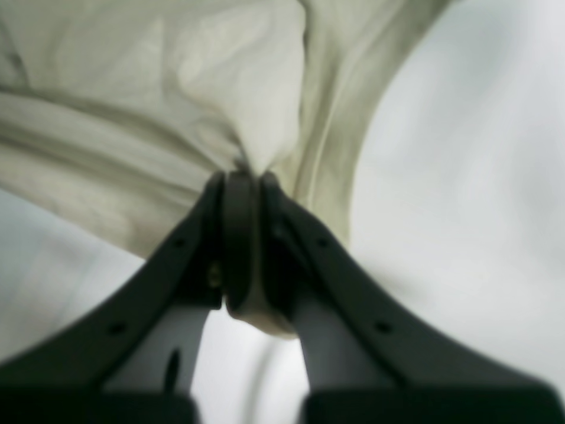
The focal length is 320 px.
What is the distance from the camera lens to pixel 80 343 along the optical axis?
5.1 centimetres

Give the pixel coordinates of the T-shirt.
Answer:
[110,117]

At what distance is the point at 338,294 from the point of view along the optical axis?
67 millimetres

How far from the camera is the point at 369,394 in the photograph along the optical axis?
0.041m

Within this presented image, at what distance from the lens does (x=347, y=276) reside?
0.073 m

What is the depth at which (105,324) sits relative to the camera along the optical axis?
0.056 meters

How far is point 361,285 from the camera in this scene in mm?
71

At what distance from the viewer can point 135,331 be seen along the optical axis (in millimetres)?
55

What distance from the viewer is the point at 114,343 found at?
5.2cm
